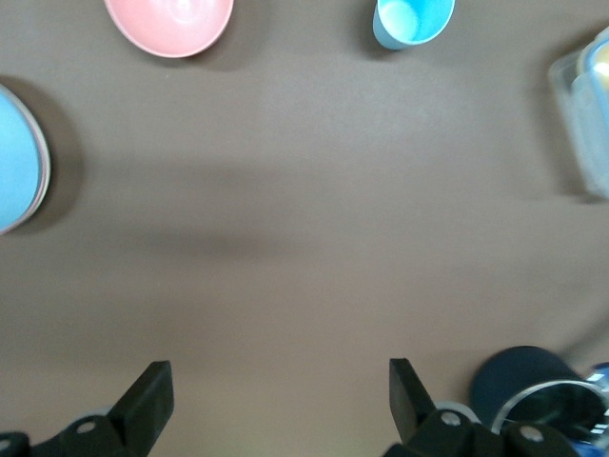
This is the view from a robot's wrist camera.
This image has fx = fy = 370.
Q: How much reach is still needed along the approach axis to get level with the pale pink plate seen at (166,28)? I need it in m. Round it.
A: Roughly 0.29 m.
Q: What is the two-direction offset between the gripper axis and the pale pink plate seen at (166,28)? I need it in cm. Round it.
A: 15 cm left, then 26 cm up.
